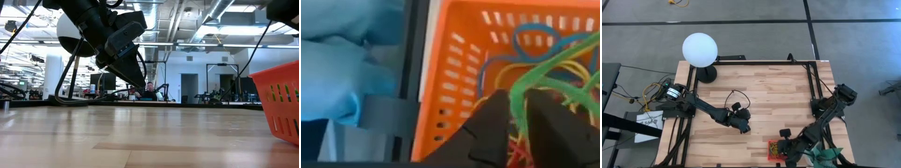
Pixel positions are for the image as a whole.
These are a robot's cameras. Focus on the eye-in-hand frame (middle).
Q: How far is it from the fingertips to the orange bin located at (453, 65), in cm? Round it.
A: 7 cm
